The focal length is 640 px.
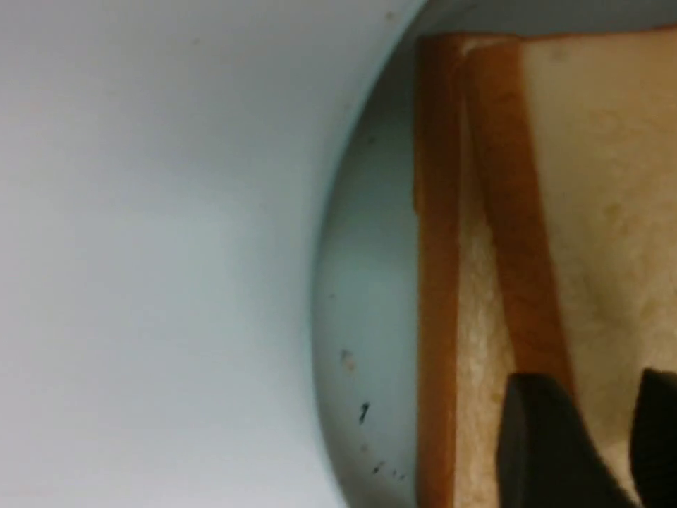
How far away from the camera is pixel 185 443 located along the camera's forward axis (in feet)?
0.438

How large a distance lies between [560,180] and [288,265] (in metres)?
0.057

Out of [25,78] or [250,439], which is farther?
[250,439]

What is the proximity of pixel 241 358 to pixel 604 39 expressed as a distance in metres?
0.092

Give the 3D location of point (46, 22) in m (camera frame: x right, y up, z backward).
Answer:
(-0.048, 0.038, -0.107)

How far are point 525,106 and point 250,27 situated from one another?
2.09 inches

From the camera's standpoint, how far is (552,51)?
105 mm

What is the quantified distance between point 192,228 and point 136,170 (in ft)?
0.050

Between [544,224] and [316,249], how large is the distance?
0.154 ft

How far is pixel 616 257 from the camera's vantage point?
115 mm

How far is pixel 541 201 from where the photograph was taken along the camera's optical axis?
109mm

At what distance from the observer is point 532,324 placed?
120 millimetres

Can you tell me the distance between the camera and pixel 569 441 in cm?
8.7

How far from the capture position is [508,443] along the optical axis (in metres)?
0.107

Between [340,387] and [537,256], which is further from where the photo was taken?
[340,387]

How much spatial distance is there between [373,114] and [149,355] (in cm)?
6.6

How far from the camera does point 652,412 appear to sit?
110 mm

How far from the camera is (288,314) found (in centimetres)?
13.6

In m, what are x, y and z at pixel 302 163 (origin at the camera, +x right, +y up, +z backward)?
(-0.007, 0.019, -0.130)

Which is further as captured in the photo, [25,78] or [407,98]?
[407,98]

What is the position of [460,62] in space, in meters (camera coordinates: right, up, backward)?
(0.023, 0.036, -0.119)
